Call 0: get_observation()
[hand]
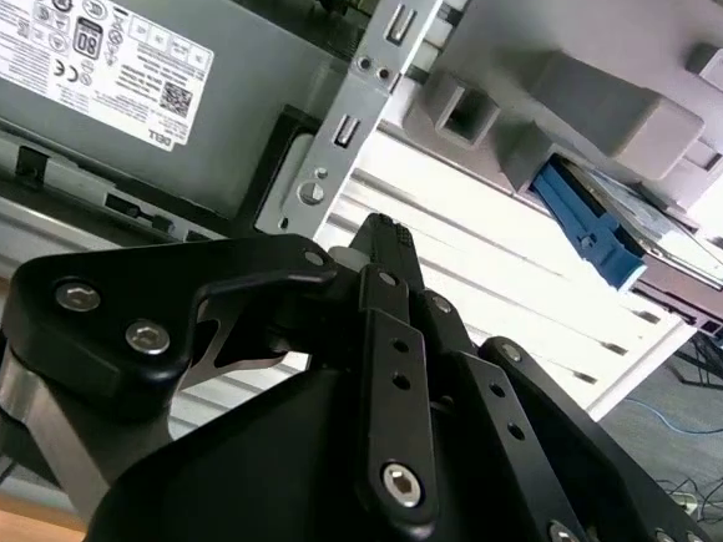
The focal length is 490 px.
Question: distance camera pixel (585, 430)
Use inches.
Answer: 3.9

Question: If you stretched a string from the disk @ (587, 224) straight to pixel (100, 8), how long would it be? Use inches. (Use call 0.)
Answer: 9.0

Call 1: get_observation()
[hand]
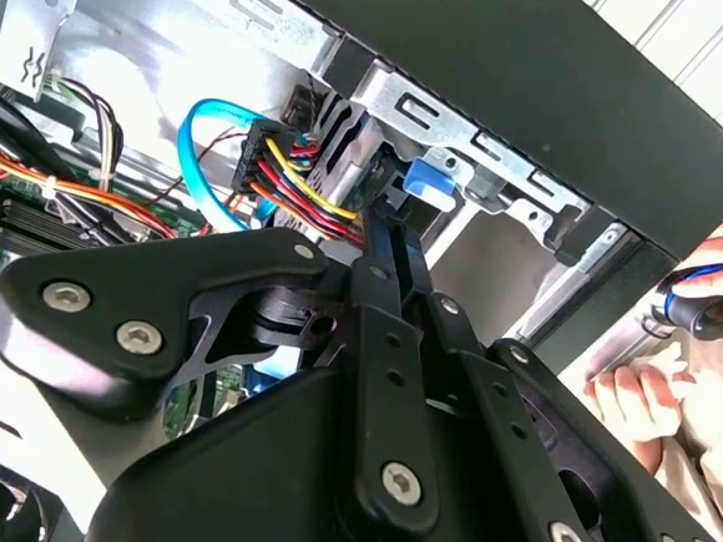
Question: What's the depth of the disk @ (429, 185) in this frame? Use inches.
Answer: 5.9

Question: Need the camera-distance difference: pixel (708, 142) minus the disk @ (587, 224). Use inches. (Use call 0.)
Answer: 3.5

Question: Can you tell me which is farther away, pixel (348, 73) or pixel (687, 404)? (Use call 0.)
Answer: pixel (687, 404)

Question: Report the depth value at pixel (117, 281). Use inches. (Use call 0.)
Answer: 3.2

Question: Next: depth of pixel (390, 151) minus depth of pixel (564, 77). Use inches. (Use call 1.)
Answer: 1.4

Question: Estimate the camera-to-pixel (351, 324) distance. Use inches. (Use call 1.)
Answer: 3.8

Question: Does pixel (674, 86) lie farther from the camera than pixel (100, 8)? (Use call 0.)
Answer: Yep.

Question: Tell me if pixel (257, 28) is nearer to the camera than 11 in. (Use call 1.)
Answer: Yep.

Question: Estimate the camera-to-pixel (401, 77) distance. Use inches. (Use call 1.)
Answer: 4.9

